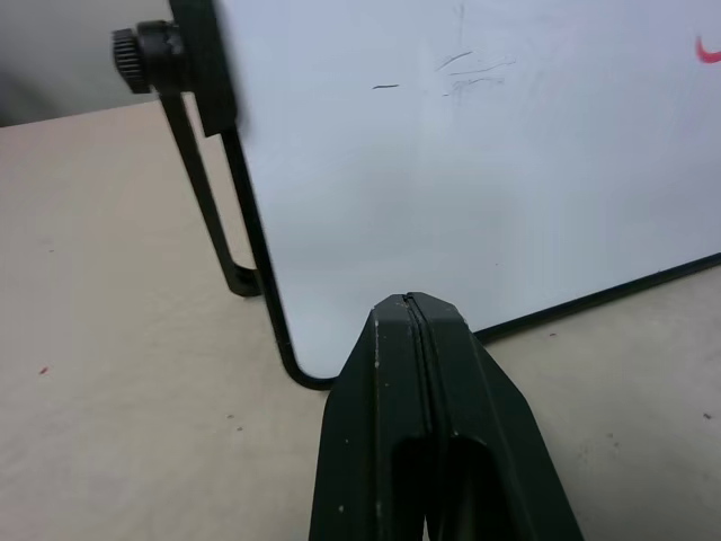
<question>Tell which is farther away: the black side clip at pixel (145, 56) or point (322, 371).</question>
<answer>point (322, 371)</answer>
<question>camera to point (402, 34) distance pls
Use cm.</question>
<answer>11.2</answer>
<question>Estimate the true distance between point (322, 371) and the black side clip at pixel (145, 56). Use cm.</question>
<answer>9.7</answer>
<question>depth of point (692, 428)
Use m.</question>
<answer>0.125</answer>
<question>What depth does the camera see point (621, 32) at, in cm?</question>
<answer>12.7</answer>
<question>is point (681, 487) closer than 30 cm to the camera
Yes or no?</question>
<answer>yes</answer>
